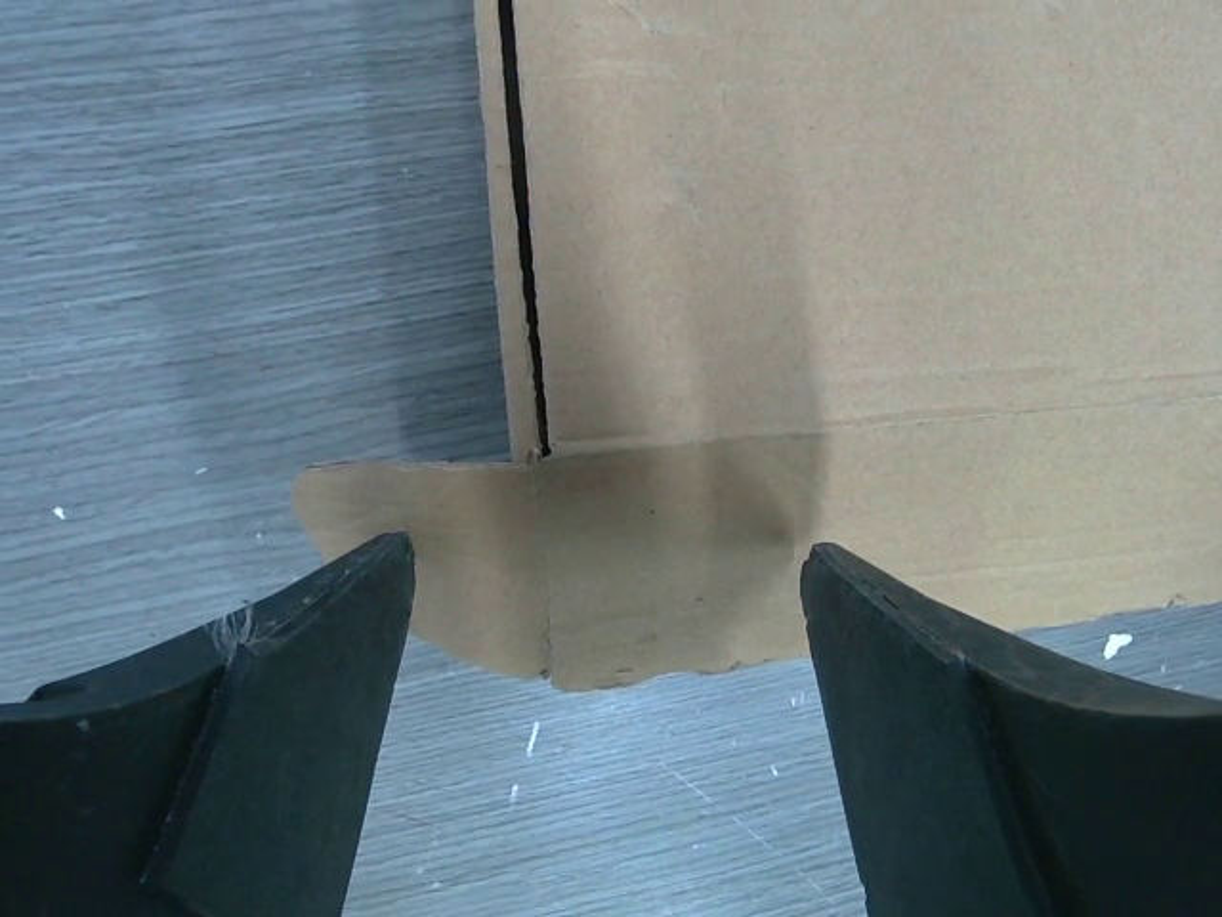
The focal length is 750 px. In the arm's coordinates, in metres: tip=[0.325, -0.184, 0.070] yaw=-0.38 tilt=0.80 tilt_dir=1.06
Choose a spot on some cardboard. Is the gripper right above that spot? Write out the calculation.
Cardboard: pixel (881, 258)
Where the gripper would land: (600, 547)
Error right in the picture ≈ 0.057 m
Error up in the picture ≈ 0.059 m
Picture right, in the arm's axes = (cos(yaw), sin(yaw)) = (cos(-0.38), sin(-0.38)) = (0.929, -0.371)
Picture up, in the arm's axes = (-sin(yaw), cos(yaw)) = (0.371, 0.929)
Move = error right * picture right + error up * picture up = 0.057 * (0.929, -0.371) + 0.059 * (0.371, 0.929) = (0.075, 0.034) m
New position = tip + move = (0.325, -0.184) + (0.075, 0.034) = (0.400, -0.150) m
Distance to move = sqrt(0.075^2 + 0.034^2) = 0.082 m
Lined up (within 0.02 m)? 0.082 >= 0.02, so no
